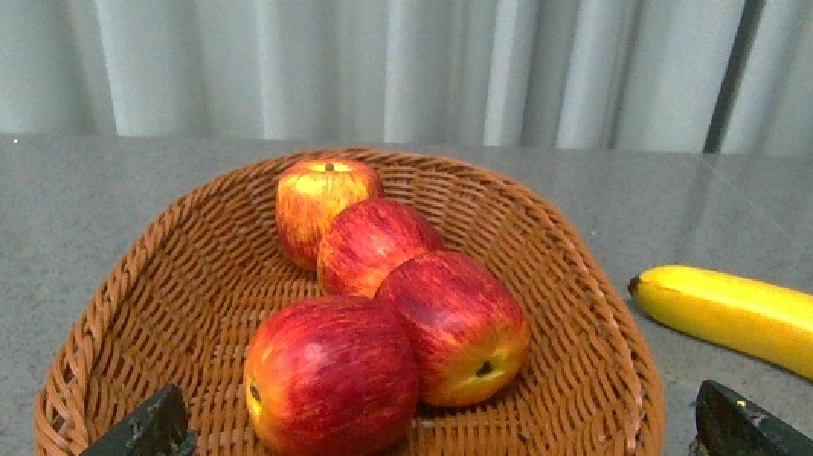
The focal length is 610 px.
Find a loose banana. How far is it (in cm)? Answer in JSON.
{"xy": [755, 324], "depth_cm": 33.2}
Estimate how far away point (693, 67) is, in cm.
60.8
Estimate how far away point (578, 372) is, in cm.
26.2
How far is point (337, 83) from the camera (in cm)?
66.3
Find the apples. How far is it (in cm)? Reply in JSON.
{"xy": [334, 377], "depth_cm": 22.9}
